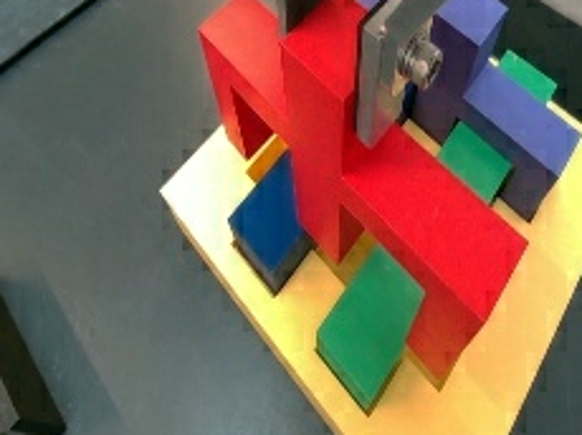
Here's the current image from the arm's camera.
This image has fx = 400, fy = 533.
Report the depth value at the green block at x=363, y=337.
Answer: Somewhere near 20.1 centimeters.
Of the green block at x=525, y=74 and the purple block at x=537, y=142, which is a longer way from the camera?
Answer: The green block, I'd say.
